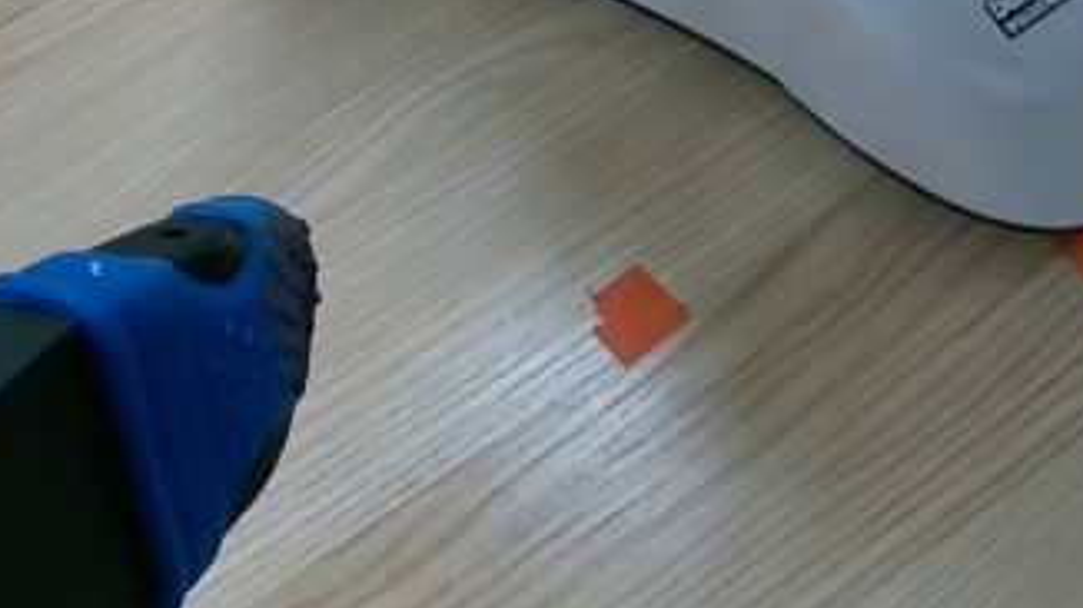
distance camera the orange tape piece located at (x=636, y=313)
~305 millimeters
